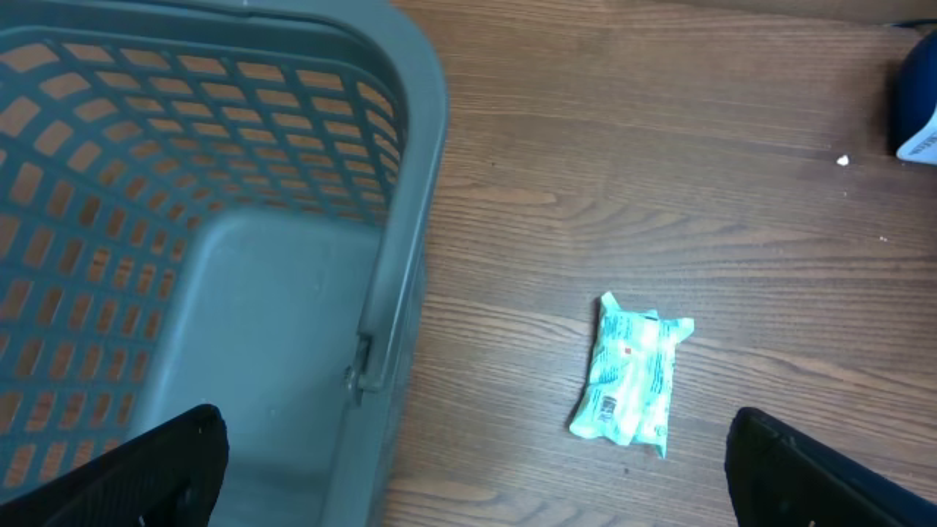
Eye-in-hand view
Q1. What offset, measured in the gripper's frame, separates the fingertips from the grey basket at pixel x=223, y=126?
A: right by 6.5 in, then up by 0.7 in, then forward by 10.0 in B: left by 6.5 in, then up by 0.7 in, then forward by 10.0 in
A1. B

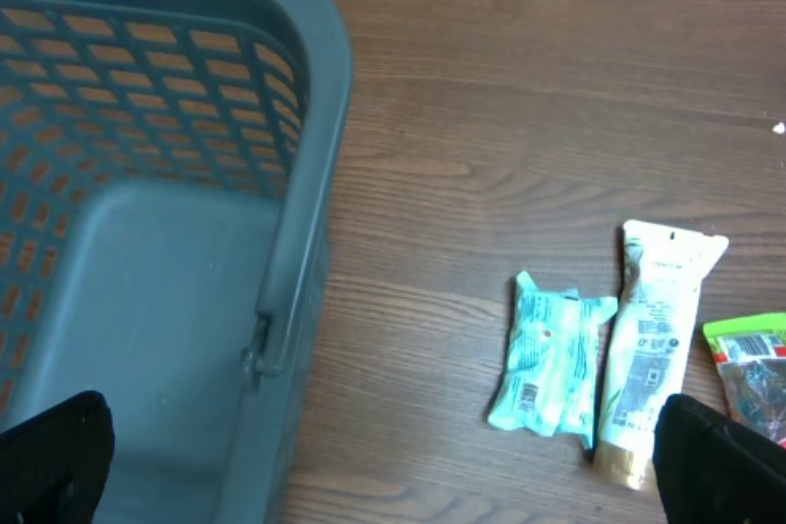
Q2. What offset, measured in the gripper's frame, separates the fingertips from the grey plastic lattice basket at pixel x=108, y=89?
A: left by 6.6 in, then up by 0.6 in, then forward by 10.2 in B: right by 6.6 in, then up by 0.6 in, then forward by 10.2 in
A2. A

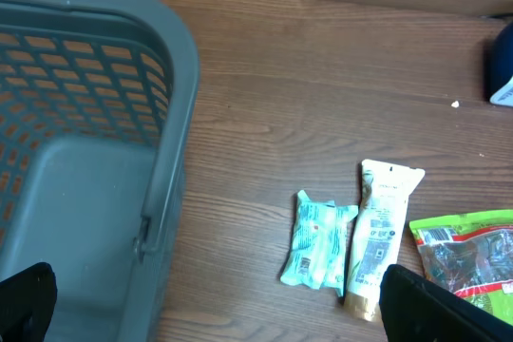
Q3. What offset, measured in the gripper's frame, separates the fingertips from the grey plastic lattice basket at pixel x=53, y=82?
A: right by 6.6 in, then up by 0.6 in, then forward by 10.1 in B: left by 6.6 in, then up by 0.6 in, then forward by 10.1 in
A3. B

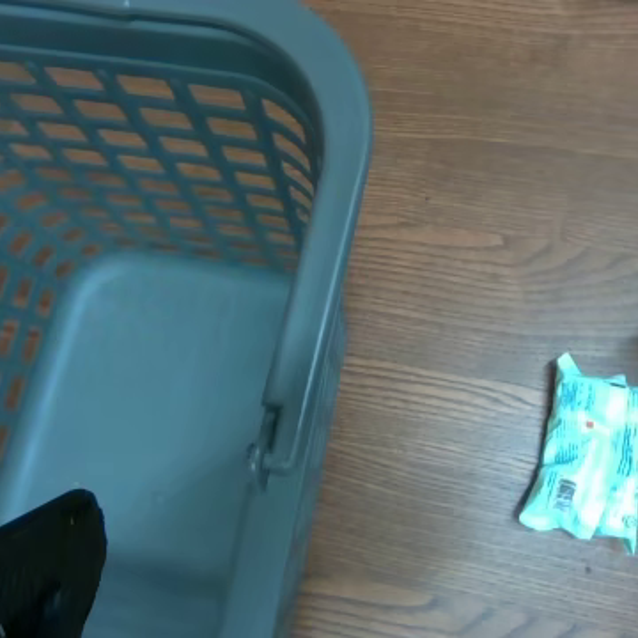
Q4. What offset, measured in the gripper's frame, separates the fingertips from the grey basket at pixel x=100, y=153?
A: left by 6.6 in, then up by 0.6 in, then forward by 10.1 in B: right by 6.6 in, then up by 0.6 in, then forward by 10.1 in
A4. A

